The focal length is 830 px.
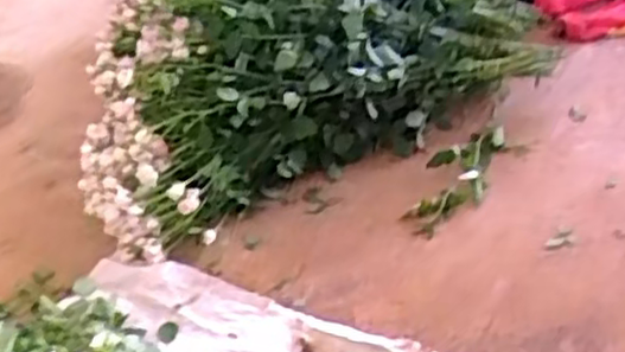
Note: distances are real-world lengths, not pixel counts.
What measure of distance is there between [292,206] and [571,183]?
1.335 ft

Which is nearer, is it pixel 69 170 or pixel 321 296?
pixel 321 296

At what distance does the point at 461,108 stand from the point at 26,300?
73.7cm

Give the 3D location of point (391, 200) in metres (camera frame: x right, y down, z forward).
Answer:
(0.117, 0.037, 1.238)

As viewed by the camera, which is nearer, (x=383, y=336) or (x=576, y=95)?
(x=383, y=336)

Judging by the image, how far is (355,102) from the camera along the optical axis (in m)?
1.297

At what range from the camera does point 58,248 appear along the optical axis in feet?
4.091

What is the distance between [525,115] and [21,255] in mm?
824

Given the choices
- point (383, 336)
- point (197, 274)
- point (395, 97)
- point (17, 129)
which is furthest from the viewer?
point (17, 129)

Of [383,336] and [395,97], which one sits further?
[395,97]

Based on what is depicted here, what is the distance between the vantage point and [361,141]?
1.322 metres

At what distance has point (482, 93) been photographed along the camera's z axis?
4.509ft

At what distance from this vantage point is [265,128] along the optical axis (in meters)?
1.265

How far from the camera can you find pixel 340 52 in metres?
1.290

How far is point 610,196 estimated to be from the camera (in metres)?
1.192

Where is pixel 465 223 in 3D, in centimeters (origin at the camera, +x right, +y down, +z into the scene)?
(21.3, 6.6, 116.7)

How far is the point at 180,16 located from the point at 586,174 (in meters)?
0.639

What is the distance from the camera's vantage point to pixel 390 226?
1202 millimetres

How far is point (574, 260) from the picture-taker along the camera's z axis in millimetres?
1100

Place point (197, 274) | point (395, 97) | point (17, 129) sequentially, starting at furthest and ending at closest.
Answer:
1. point (17, 129)
2. point (395, 97)
3. point (197, 274)

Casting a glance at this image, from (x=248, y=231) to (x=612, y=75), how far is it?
0.717 meters

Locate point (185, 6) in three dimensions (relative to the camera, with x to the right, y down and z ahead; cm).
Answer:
(-18.4, -24.6, 119.2)

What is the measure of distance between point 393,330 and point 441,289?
0.325 ft
